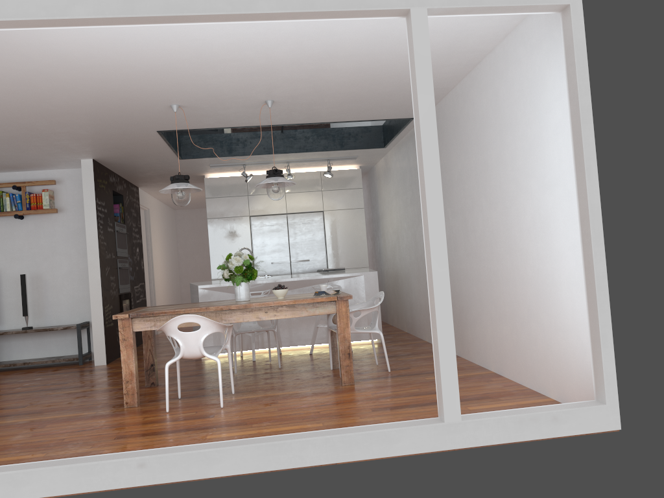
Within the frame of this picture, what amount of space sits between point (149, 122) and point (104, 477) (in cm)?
370

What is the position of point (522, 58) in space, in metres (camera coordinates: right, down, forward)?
(1.28, -1.28, 3.84)

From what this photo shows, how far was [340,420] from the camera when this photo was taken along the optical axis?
3.67 meters

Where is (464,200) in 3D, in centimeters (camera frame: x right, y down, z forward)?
(119, -43, 517)

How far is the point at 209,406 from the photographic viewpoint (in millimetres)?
4325

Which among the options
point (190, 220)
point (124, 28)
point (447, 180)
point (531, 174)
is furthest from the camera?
point (190, 220)

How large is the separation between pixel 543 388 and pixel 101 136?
15.9 ft

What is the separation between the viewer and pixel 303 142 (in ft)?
24.9

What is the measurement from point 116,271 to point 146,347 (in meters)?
2.73

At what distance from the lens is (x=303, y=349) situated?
6.96m

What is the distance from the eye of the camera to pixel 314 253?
880cm

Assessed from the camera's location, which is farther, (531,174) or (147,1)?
(531,174)

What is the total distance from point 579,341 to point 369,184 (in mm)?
6585

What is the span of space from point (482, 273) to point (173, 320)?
2.54m

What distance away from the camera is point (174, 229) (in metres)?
12.9

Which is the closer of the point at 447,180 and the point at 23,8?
the point at 23,8

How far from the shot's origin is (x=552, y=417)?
9.91 feet

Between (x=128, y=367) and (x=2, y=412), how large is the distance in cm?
120

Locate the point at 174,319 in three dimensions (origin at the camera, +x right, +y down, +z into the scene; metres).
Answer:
(-1.16, 0.52, 4.23)

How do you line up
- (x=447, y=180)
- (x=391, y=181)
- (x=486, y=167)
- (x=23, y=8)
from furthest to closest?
(x=391, y=181) > (x=447, y=180) > (x=486, y=167) > (x=23, y=8)

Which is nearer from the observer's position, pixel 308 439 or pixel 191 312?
pixel 308 439

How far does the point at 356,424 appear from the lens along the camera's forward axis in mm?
3548

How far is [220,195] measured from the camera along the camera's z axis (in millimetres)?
8660
